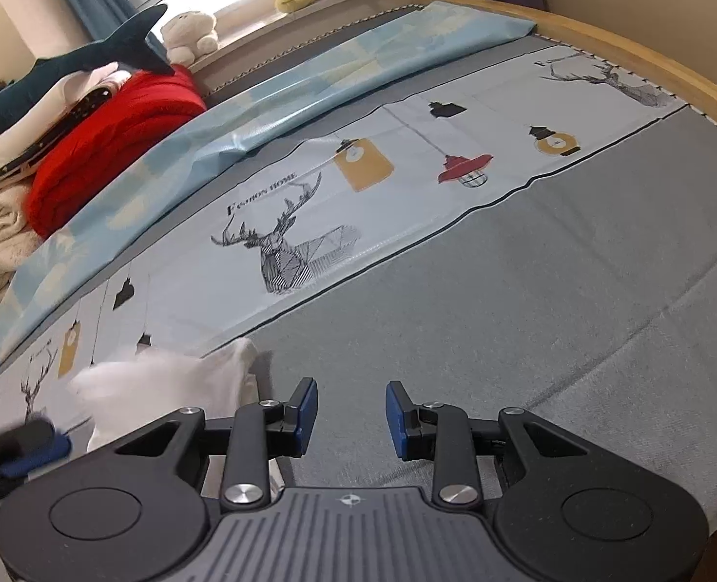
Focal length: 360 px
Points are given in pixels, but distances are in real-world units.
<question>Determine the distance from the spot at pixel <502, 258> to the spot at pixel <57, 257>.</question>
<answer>102.4 centimetres</answer>
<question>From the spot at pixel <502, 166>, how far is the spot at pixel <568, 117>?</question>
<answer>16.1 centimetres</answer>
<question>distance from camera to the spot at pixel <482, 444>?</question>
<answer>8.3 centimetres</answer>
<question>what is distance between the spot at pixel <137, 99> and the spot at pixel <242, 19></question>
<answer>94.6 centimetres</answer>
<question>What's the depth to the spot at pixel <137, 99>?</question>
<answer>67.9 centimetres</answer>
